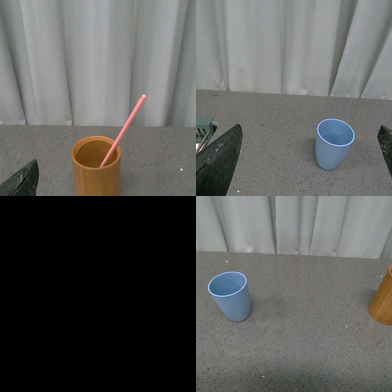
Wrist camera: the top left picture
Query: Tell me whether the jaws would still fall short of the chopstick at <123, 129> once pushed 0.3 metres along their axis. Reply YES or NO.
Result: NO
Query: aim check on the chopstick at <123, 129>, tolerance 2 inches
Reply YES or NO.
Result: NO
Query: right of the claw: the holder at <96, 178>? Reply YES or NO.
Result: NO
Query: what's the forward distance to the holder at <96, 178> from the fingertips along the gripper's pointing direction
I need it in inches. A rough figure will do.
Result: around 6 inches
